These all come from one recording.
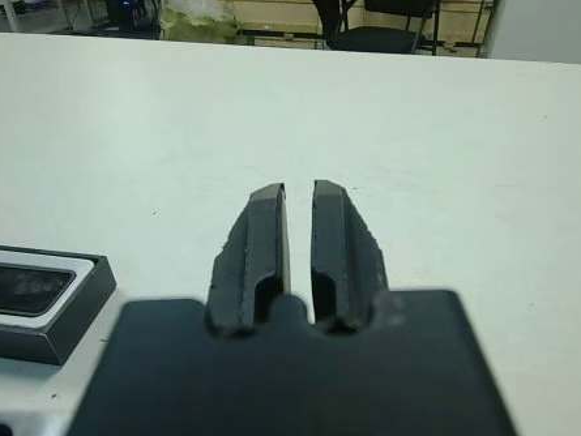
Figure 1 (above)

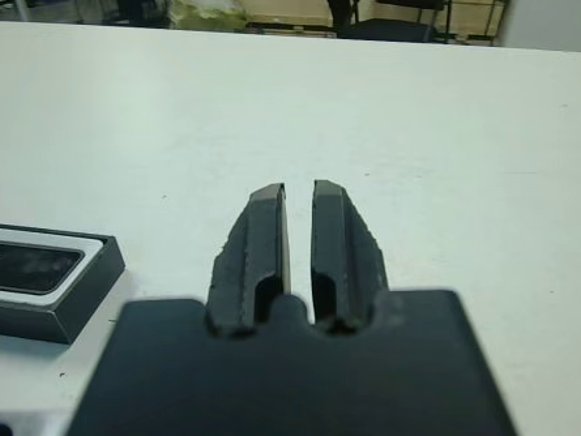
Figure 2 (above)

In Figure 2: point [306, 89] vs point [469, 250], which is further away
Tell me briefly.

That's point [306, 89].

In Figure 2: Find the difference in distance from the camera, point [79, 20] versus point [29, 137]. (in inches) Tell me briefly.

122.9 in more distance.

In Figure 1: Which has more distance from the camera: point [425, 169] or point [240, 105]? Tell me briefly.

point [240, 105]

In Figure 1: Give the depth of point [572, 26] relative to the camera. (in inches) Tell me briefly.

Looks like 83.0 in.

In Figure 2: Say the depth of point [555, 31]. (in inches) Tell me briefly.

It's about 84.7 in away.

